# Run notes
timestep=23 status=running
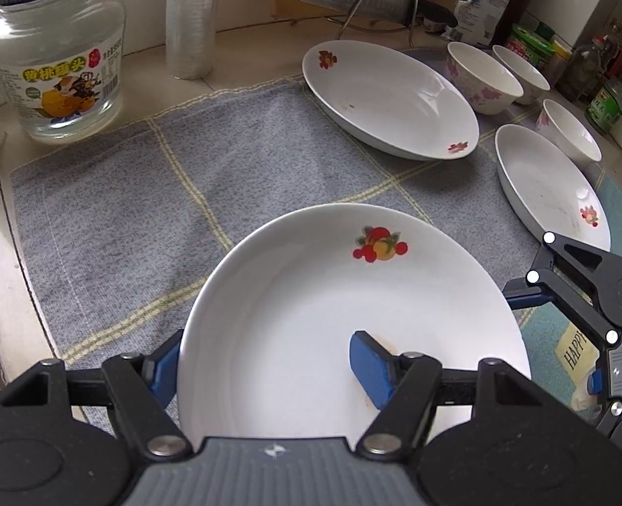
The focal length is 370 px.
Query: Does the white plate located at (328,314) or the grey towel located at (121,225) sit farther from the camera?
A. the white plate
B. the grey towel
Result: B. the grey towel
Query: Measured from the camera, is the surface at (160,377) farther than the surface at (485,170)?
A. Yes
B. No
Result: B. No
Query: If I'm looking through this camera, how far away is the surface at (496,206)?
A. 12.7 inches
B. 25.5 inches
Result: A. 12.7 inches
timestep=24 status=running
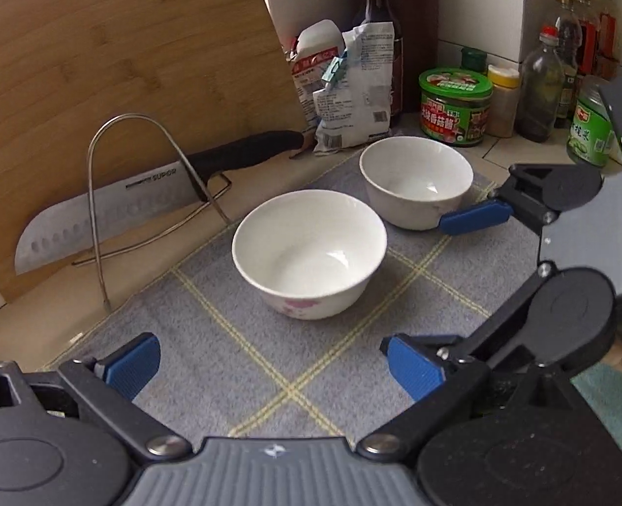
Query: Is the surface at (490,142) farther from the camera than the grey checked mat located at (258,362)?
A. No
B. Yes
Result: B. Yes
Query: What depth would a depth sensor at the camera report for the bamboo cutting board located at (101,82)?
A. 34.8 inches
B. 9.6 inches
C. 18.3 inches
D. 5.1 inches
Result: B. 9.6 inches
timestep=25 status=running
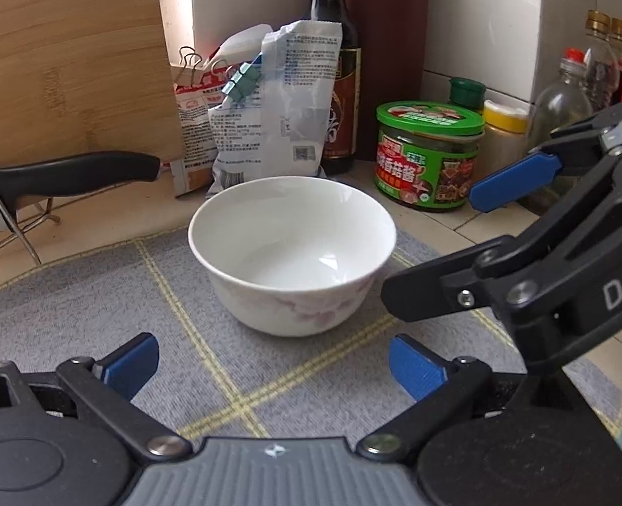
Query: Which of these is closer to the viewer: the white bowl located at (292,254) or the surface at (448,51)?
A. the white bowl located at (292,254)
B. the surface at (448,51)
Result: A. the white bowl located at (292,254)
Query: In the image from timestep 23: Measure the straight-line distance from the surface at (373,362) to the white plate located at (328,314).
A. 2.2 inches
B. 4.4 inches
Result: A. 2.2 inches
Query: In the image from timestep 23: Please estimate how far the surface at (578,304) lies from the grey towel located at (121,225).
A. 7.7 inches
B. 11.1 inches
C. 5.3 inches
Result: B. 11.1 inches
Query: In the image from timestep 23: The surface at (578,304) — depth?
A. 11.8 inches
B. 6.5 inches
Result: B. 6.5 inches
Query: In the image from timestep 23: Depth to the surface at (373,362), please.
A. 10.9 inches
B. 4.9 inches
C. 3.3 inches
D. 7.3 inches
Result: B. 4.9 inches
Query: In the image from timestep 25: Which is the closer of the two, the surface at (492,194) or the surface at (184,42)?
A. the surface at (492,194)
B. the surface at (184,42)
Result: A. the surface at (492,194)
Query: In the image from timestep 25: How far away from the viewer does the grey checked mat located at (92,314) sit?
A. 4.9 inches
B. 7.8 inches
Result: B. 7.8 inches
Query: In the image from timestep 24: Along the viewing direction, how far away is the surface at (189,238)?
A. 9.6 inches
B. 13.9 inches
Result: B. 13.9 inches
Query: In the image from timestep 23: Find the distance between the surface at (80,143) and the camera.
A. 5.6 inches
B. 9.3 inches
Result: B. 9.3 inches
